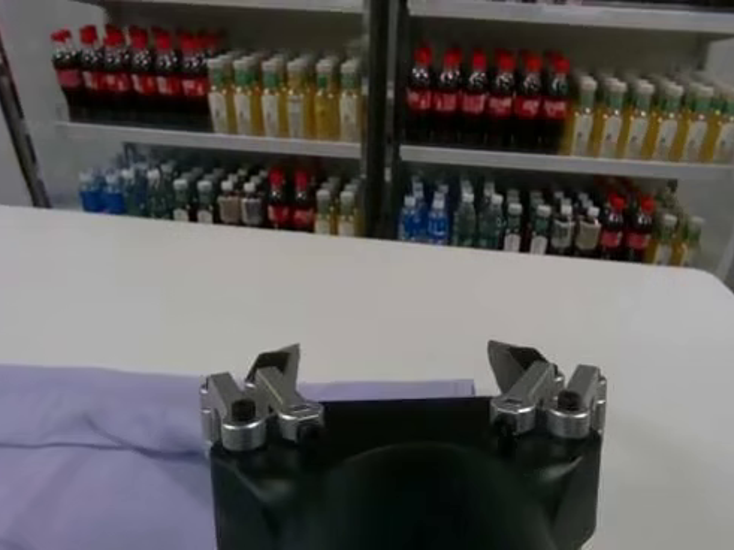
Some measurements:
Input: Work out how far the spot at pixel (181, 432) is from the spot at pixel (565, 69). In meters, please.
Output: 1.25 m
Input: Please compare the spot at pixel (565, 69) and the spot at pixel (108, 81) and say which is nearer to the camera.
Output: the spot at pixel (565, 69)
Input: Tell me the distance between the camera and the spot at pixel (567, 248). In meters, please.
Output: 1.40 m
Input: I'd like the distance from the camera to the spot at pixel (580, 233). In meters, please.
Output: 1.36 m
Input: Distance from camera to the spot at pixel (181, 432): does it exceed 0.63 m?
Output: no
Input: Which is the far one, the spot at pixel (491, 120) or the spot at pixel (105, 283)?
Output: the spot at pixel (491, 120)
